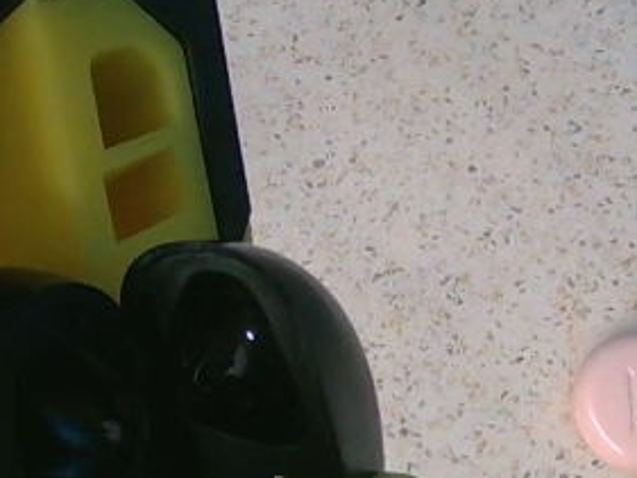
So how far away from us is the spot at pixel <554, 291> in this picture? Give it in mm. approx. 333 mm
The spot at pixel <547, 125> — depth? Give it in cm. approx. 35.1 cm
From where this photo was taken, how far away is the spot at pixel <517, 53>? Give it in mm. approx. 362 mm
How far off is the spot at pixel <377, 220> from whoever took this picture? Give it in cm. approx. 35.6 cm
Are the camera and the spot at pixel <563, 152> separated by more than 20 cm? yep
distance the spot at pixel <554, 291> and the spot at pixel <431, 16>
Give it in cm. approx. 12.9 cm
